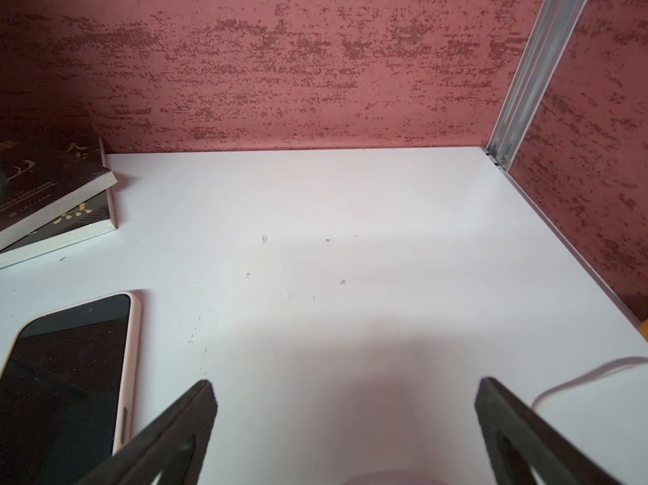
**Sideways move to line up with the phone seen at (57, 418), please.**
left 0.177m

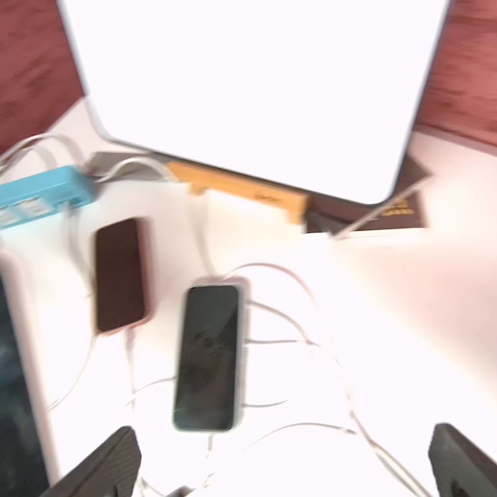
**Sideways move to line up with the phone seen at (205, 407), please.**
left 0.081m

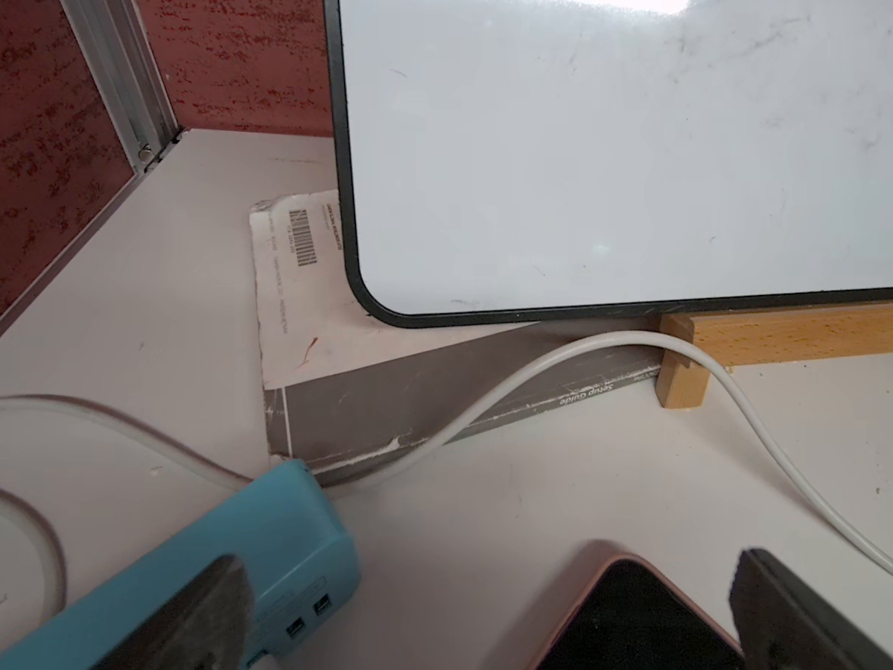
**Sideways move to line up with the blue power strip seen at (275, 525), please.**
left 0.064m

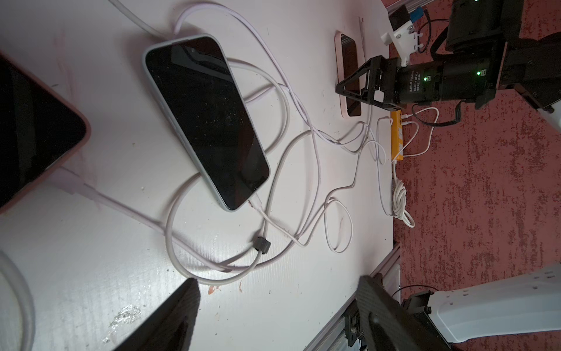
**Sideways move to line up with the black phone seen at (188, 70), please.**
left 0.078m

